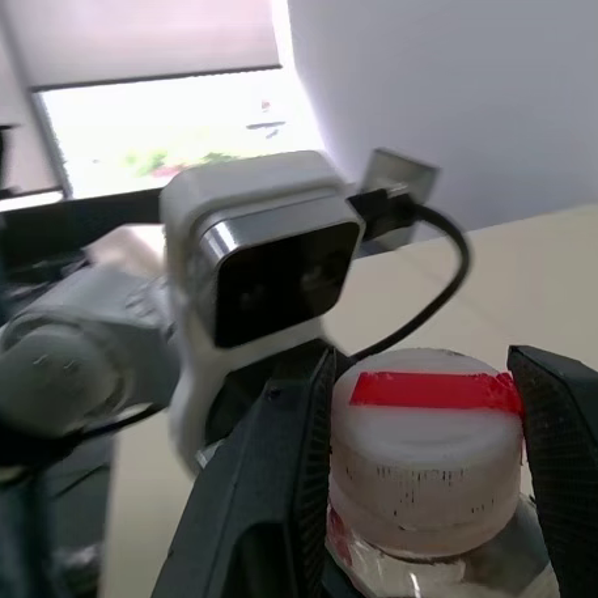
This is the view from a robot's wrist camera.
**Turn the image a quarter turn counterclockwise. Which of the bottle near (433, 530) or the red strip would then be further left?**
the red strip

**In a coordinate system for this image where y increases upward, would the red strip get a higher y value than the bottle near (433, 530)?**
yes

